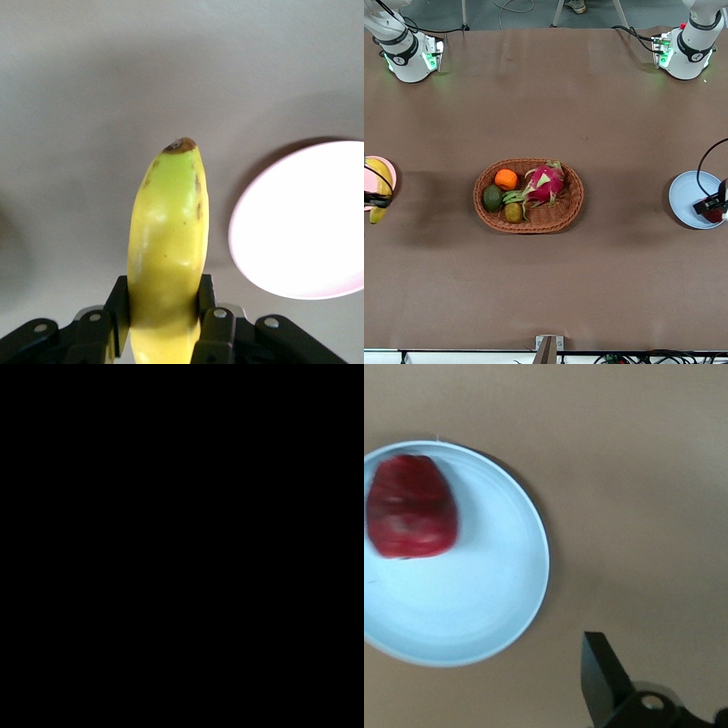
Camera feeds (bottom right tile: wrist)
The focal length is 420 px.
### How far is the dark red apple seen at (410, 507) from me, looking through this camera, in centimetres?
27.9 centimetres

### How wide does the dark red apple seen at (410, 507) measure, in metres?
0.061 metres

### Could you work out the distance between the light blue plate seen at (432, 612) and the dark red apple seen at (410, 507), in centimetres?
13.7 centimetres

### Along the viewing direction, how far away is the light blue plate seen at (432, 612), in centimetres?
37.7 centimetres

